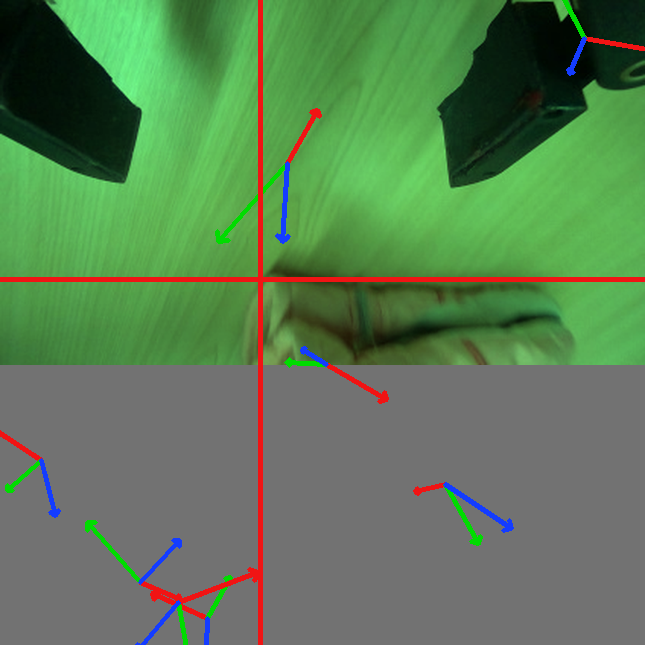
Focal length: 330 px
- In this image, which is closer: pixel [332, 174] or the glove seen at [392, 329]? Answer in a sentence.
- Of pixel [332, 174] and the glove seen at [392, 329], the camera is closer to pixel [332, 174].
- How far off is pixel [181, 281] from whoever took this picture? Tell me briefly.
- The camera's distance to pixel [181, 281] comes out to 17.8 cm.
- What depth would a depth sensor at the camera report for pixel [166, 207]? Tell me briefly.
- In camera coordinates, pixel [166, 207] has a depth of 15.2 cm.
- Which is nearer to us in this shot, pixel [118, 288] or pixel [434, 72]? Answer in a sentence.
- Pixel [118, 288] and pixel [434, 72] differ in depth, and the closer of them is pixel [434, 72].
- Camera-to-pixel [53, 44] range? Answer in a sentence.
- From where the picture was taken, pixel [53, 44] is about 6.9 cm away.
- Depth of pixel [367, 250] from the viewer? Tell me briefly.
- Pixel [367, 250] lies at roughly 18.0 cm from the camera.
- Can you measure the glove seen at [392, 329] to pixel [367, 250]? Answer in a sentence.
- Going straight from the glove seen at [392, 329] to pixel [367, 250] covers 4.4 cm.
